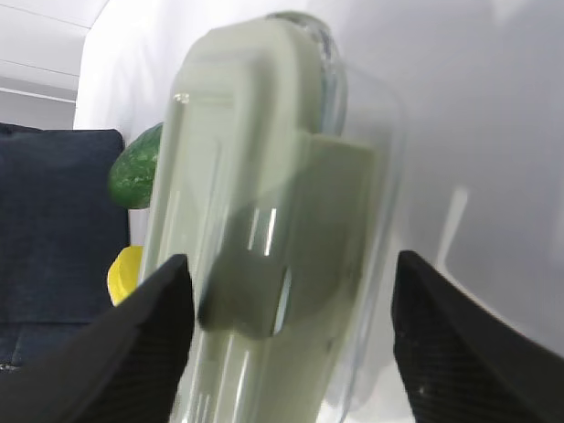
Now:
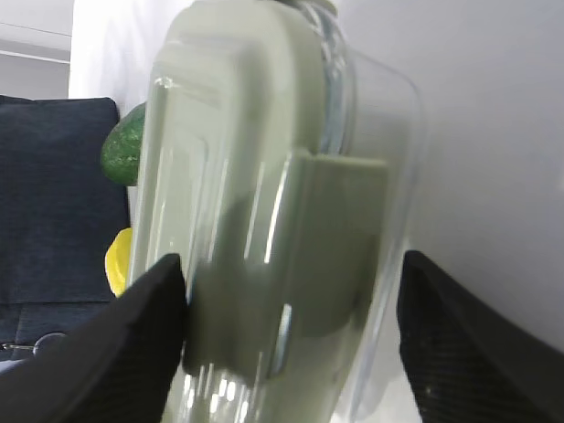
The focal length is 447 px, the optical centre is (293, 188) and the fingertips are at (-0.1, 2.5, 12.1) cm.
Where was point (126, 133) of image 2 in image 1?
[135, 155]
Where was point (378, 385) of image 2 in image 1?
[370, 375]
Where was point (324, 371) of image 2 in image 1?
[319, 339]
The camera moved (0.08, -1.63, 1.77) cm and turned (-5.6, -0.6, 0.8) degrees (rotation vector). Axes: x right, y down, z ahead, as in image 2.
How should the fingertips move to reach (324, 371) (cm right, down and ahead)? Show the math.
Match in image 1: (319, 339)
Lens distortion: small
Corrected for the turn = (319, 339) rotated by (5.6, 0.6, -0.8) degrees = (325, 291)
Disparity in y = 291 − 371 = -80 px
Pixels from centre = 291 − 188 = 103 px
Depth = (focal length × move down − pixels from centre × move ahead) / disparity = (447 × (-1.63) − 103 × 1.77) / (-80) = (-728.61 − 182.31) / (-80) = -910.92 / (-80) = 11.4 cm
Right of the camera = (x − centre x) × depth / focal length = (324 − 293) × 11.4 / 447 = 0.8 cm
Down from the camera = (y − centre y) × depth / focal length = (371 − 188) × 11.4 / 447 = 4.7 cm
Offset = (right, down, depth) − fingertips = (0.8, 4.7, 11.4) − (-0.1, 2.5, 12.1) = (0.9, 2.2, -0.7) cm
If I closed now, would that point be between the fingertips? maybe
